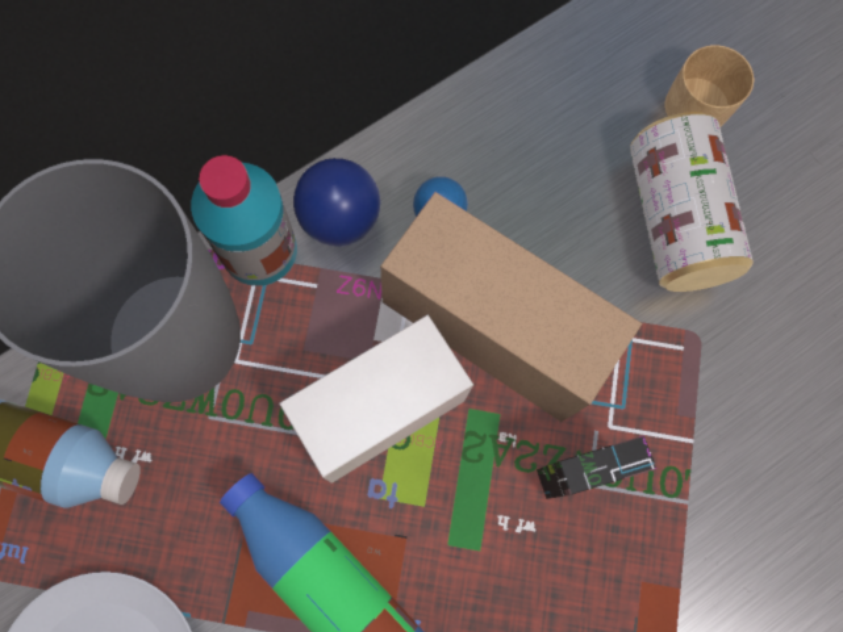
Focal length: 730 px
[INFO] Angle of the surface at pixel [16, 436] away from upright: 73 degrees
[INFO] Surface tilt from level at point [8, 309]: 90 degrees
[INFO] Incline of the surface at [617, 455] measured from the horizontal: 0 degrees
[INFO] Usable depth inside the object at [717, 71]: 0.041 meters
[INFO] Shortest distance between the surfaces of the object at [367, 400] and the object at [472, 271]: 0.006 meters
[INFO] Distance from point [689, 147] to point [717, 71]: 0.120 meters
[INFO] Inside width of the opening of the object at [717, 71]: 0.053 meters
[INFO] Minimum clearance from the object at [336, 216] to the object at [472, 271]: 0.035 meters
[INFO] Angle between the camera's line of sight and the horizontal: 74 degrees
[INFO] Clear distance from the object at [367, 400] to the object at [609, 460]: 0.074 meters
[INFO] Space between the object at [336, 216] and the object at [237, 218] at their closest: 0.006 meters
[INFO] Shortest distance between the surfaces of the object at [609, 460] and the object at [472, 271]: 0.028 meters
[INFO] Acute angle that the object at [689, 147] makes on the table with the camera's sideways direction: 82 degrees
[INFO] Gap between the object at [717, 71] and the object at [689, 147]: 0.012 meters
